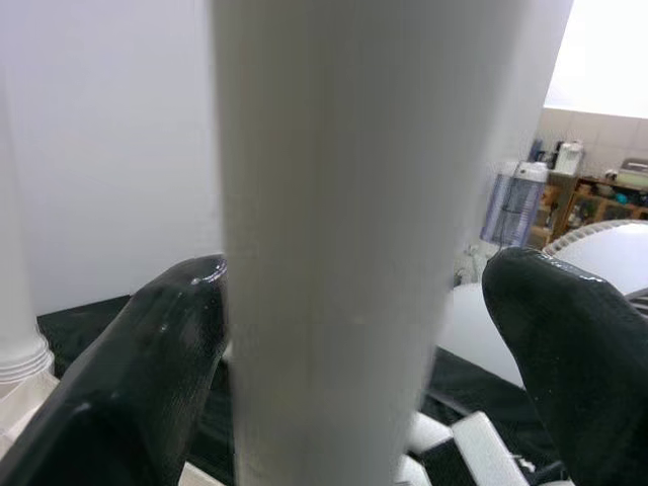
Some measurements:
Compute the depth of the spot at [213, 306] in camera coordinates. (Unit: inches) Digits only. 2.9
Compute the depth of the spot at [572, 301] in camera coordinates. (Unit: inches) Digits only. 2.8
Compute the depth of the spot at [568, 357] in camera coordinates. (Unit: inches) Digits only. 2.7
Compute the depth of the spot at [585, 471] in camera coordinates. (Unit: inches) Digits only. 2.6
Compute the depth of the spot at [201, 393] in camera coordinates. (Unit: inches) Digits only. 2.8
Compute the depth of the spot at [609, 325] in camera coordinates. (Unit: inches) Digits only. 2.5
